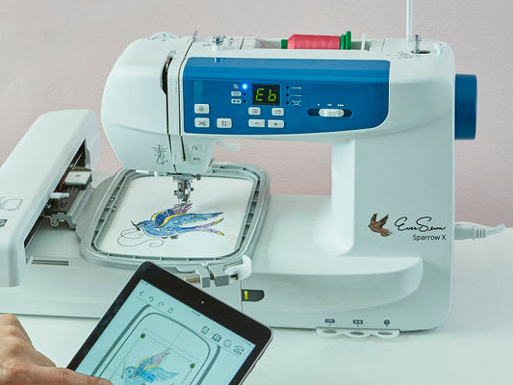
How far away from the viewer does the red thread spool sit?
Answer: Approximately 1.7 m.
